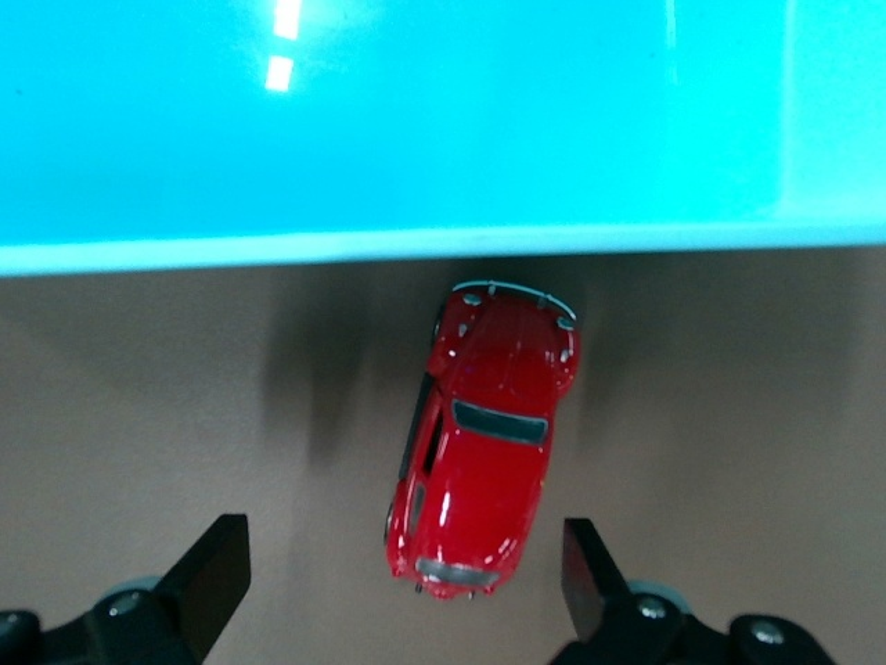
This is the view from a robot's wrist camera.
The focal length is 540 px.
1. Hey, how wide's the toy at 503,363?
45 mm
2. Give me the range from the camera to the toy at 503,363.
169 mm
